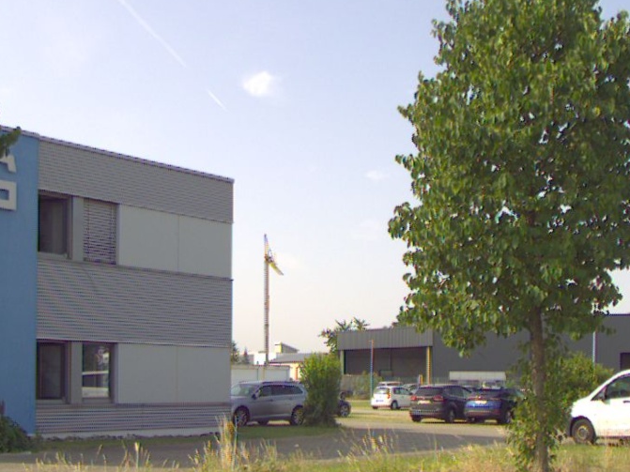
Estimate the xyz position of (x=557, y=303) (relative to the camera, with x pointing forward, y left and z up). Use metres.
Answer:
(10.87, -2.73, -0.76)

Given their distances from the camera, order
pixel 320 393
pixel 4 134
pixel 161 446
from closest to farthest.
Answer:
pixel 4 134 → pixel 161 446 → pixel 320 393

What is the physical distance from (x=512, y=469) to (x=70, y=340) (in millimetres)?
13263

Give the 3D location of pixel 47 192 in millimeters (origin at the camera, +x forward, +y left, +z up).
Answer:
(22347, 6549, 1034)

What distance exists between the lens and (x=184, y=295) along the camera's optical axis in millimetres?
24538

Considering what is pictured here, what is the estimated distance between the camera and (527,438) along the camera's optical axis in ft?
35.6

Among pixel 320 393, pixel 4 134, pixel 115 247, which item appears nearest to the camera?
pixel 4 134

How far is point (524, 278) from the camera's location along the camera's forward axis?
1011 centimetres

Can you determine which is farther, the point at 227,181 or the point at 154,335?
the point at 227,181

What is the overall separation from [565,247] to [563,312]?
0.71m

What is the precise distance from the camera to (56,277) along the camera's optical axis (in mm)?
21341

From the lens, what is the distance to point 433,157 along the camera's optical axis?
11184mm

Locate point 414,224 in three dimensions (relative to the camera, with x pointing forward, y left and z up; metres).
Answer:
(10.11, -1.03, 0.09)

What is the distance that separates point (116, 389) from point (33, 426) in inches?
101

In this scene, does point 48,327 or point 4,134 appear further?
point 48,327

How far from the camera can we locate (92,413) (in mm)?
21802

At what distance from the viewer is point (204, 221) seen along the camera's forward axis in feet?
83.1

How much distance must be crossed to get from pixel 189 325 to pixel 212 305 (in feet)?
3.43

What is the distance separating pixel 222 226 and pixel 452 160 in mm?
14822

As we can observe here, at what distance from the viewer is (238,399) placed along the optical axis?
97.0 ft

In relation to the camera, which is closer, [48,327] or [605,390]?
[48,327]

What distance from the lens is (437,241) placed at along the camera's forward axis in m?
10.4

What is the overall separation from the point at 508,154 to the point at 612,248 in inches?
63.3
